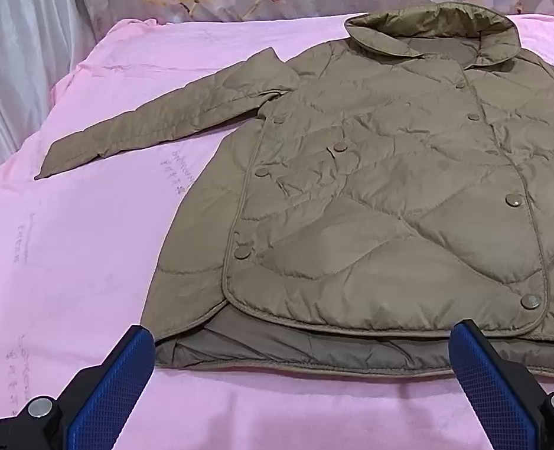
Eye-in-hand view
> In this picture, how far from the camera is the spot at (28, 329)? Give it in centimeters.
Roughly 28.7 centimeters.
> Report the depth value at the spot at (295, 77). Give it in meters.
0.470 meters.
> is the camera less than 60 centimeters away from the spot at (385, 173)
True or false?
True.
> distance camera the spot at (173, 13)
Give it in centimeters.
The camera is 79.1 centimeters from the spot at (173, 13).
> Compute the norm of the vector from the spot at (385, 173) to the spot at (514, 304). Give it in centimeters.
I get 14.7 centimeters.
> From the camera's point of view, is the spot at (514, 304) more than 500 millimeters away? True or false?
False.
